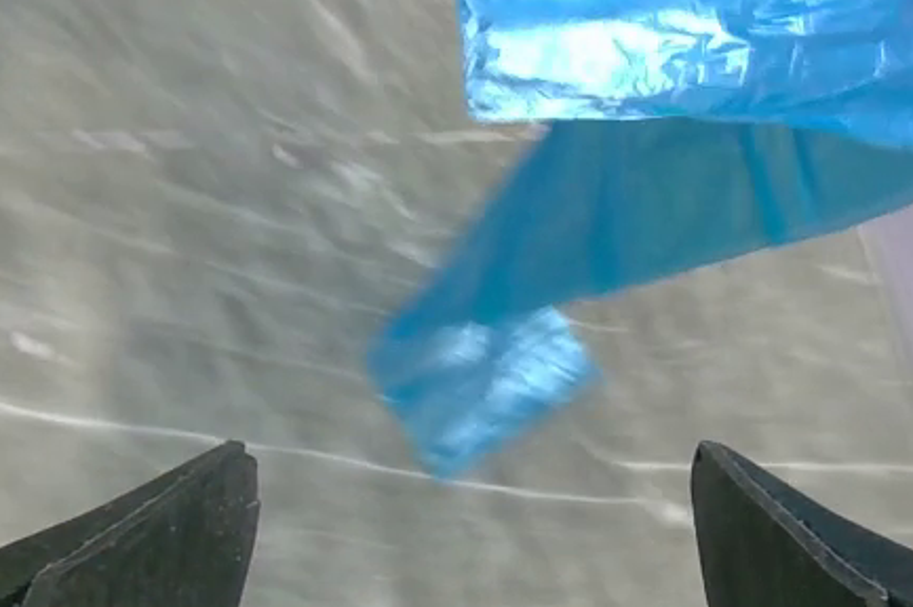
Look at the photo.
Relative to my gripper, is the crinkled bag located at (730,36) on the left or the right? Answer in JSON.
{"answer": "right"}
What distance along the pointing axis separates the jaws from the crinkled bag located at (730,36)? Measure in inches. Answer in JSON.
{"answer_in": 1.9}
